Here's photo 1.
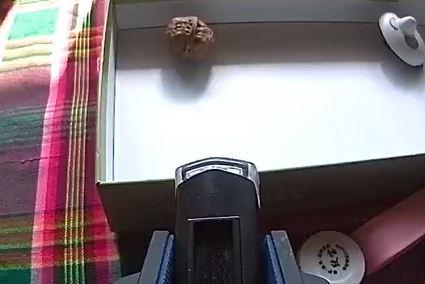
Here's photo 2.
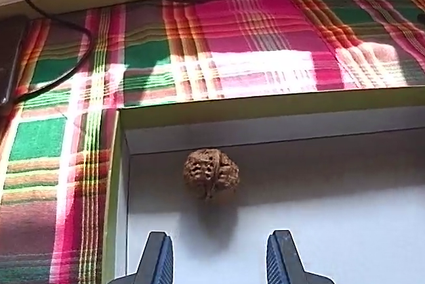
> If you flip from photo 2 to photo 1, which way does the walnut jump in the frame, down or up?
up
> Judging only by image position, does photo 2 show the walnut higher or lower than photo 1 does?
lower
